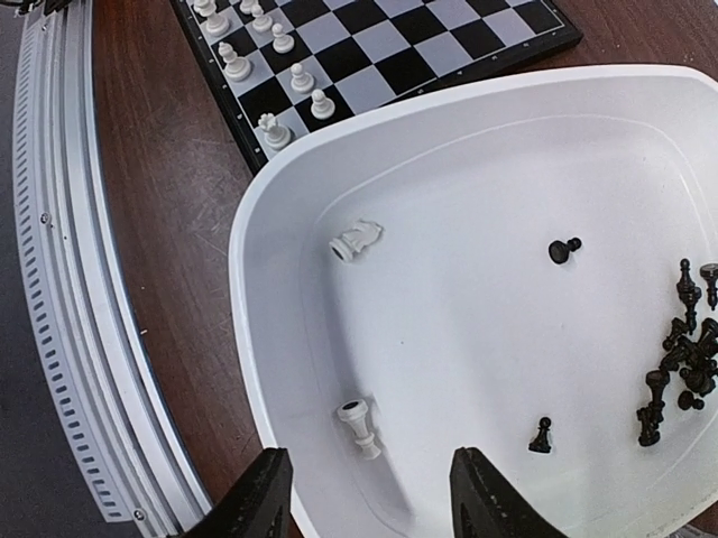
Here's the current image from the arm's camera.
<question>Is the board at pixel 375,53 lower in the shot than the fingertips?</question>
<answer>no</answer>
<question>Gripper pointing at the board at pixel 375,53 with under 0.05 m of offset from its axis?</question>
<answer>no</answer>
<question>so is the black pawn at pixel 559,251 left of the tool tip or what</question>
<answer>no</answer>
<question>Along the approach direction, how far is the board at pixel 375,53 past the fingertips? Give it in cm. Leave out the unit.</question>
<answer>21.8</answer>
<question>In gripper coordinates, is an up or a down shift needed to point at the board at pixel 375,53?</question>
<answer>up</answer>
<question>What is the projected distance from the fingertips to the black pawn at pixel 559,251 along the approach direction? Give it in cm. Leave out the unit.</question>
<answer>14.7</answer>
